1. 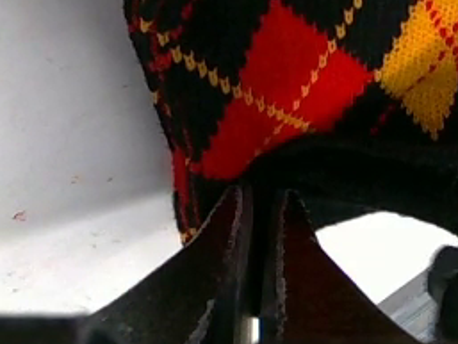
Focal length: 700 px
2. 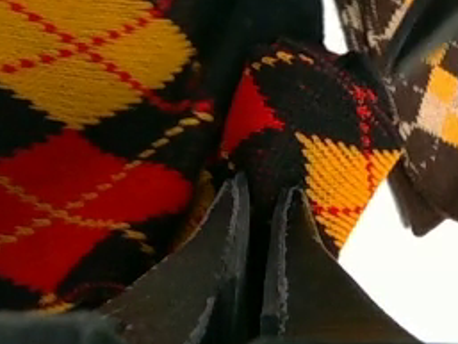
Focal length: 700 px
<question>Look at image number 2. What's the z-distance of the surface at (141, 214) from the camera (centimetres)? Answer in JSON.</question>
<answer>{"result_cm": 14.6}</answer>
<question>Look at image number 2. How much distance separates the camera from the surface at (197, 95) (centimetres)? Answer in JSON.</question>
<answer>{"result_cm": 16.0}</answer>
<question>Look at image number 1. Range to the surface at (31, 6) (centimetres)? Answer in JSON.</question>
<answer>{"result_cm": 10.2}</answer>
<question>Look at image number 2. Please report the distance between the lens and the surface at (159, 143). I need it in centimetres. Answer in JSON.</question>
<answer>{"result_cm": 15.5}</answer>
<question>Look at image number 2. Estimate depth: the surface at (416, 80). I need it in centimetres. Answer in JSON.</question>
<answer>{"result_cm": 20.6}</answer>
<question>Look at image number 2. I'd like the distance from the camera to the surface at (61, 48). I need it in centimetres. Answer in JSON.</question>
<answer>{"result_cm": 14.8}</answer>
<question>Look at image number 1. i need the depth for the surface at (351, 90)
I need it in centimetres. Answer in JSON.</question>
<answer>{"result_cm": 12.6}</answer>
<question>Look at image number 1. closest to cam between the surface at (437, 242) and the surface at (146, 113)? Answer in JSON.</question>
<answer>{"result": "surface at (146, 113)"}</answer>
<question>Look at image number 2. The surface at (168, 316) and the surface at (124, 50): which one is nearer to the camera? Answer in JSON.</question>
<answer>{"result": "surface at (168, 316)"}</answer>
